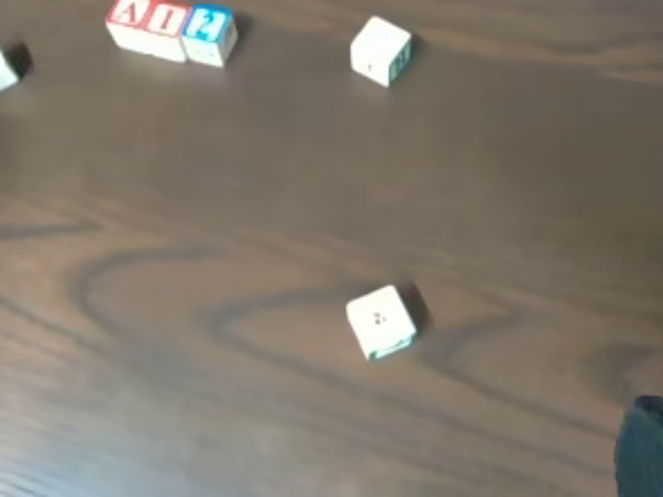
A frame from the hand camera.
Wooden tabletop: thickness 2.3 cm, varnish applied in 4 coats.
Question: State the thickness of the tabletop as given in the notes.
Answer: The tabletop is listed as 2.3 cm thick.

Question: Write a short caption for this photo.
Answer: Small toy blocks scattered on dark wood

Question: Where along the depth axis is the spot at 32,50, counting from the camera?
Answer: approximately 54.4 cm

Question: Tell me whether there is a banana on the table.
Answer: No, there is no banana on the table.

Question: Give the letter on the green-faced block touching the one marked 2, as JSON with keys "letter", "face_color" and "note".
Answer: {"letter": "A", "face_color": "red", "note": "No green-faced block touches the one marked 2; the lettered block in that row has a red face, and a red-faced 1 sits between it and the 2."}

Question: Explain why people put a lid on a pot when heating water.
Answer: A lid traps heat and steam, so the water boils faster.

